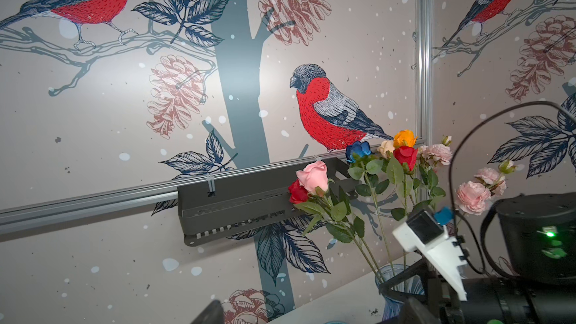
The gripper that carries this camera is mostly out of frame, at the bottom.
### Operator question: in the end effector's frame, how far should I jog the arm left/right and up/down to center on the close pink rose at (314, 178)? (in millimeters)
right 9 mm and down 84 mm

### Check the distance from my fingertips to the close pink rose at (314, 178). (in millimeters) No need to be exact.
303 mm

